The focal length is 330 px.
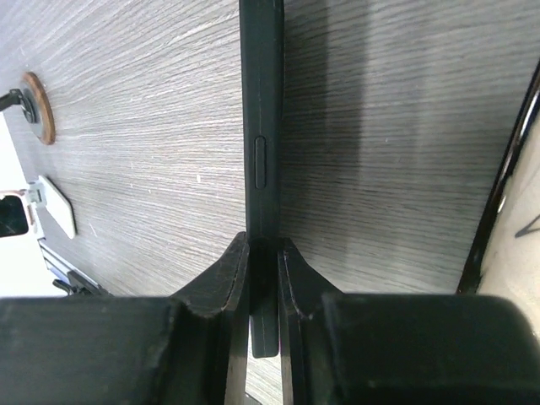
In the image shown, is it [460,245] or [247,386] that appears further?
[247,386]

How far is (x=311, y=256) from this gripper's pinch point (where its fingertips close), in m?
0.04

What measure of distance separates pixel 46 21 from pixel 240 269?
0.38 meters

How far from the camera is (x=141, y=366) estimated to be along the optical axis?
32 mm

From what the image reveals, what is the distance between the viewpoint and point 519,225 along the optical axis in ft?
0.37

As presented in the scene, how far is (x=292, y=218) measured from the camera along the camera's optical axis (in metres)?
0.18

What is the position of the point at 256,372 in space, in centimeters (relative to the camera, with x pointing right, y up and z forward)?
(-1.1, -13.4, 25.9)

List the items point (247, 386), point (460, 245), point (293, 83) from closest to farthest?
point (460, 245), point (293, 83), point (247, 386)

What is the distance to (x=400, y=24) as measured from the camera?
4.66 inches

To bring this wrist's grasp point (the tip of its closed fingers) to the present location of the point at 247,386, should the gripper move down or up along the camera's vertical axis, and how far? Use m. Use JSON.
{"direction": "down", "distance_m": 0.136}

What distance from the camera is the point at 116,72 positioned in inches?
10.62

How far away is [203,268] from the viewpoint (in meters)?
0.27

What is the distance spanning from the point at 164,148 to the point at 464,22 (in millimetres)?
206

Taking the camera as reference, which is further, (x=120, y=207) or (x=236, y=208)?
(x=120, y=207)

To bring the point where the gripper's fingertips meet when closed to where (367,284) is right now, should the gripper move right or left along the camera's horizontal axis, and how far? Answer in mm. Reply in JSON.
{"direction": "right", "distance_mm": 50}

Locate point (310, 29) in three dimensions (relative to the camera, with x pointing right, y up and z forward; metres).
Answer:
(0.017, 0.075, 0.142)

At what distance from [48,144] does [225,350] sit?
1.610 ft

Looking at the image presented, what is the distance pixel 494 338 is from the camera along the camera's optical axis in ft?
0.10

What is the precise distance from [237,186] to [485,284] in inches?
5.45

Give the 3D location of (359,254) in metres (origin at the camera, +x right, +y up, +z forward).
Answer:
(0.043, -0.025, 0.160)

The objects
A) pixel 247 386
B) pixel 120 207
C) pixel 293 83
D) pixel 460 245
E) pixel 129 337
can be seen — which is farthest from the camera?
pixel 120 207

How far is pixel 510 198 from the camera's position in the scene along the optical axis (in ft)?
0.37

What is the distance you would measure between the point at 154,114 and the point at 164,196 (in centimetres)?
6.7

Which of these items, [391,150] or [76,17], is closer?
[391,150]

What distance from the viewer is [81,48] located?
11.83 inches

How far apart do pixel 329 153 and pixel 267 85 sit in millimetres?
64

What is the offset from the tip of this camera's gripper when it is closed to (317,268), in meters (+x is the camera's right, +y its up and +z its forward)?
(0.028, -0.019, 0.032)
